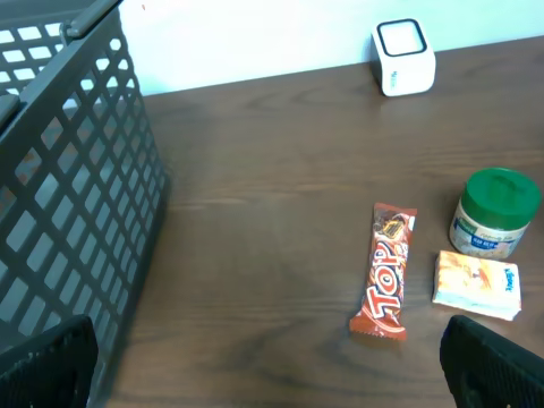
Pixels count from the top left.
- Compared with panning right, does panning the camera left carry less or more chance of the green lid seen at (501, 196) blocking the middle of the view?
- less
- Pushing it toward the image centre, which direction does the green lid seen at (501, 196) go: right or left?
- left
